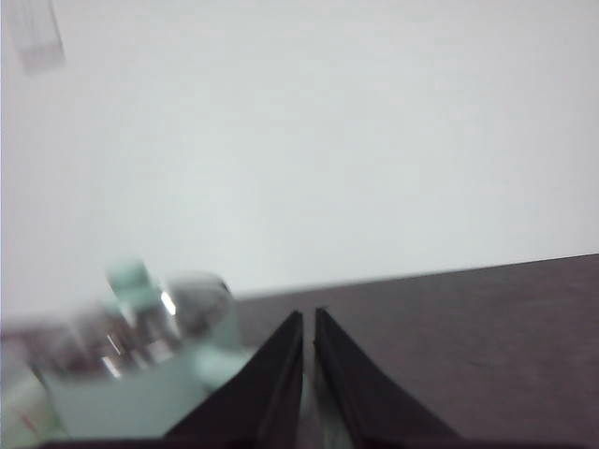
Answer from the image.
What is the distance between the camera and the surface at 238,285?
roughly 0.81 metres

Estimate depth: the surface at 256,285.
roughly 0.80 metres

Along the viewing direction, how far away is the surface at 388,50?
roughly 0.65 metres

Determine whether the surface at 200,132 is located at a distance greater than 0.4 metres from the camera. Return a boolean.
true

